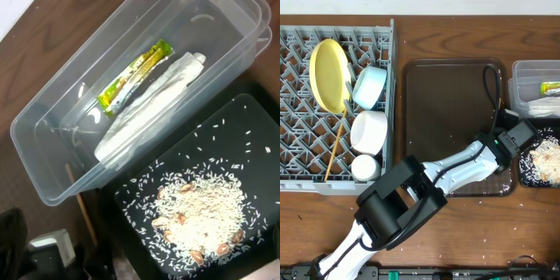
* **TCP line-up move for the wrapper located at (134, 74):** left by 1.9 cm, then up by 0.7 cm
* **the wrapper located at (134, 74) offset from the fingertips along pointing direction:** 28.6 cm
* **end effector tip to the napkin located at (149, 105) distance:** 26.0 cm
